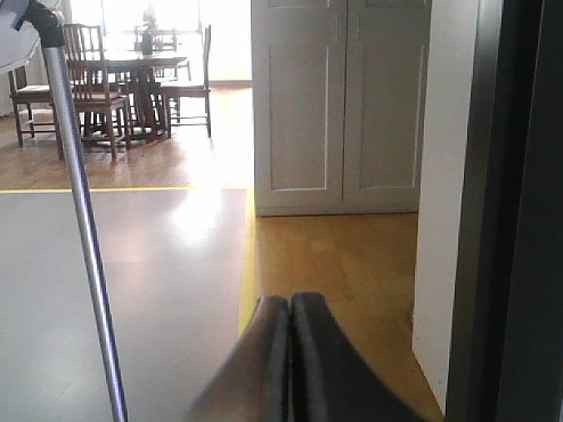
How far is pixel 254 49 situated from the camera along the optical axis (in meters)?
2.870

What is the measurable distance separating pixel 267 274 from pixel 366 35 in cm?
137.2

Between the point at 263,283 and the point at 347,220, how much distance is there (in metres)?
0.884

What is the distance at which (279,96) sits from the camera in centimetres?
303.9

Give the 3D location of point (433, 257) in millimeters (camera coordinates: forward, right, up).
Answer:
(1694, 457, -139)

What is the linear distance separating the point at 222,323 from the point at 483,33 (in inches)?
73.50

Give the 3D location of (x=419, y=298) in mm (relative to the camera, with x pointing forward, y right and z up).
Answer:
(1854, 453, -285)

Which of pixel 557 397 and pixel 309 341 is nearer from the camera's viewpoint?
pixel 309 341

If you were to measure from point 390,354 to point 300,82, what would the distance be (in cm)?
162.9

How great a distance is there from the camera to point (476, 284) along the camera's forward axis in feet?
1.182

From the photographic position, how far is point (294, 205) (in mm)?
3265

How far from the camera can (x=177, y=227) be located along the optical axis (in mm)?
3068

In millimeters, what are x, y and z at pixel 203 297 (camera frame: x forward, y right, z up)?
(2302, -316, -349)

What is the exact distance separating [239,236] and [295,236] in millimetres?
289

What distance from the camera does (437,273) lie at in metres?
1.676

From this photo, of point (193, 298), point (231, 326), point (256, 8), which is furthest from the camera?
point (256, 8)

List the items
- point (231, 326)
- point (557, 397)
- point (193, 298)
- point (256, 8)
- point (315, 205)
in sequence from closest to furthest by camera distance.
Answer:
point (557, 397) < point (231, 326) < point (193, 298) < point (256, 8) < point (315, 205)

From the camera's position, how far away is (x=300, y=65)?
2.979 m

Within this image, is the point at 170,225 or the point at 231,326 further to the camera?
the point at 170,225

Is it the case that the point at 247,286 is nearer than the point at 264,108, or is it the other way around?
the point at 247,286

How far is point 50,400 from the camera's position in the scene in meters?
1.703

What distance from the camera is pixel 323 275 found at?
2.469 metres

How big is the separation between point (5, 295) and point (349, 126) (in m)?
1.871
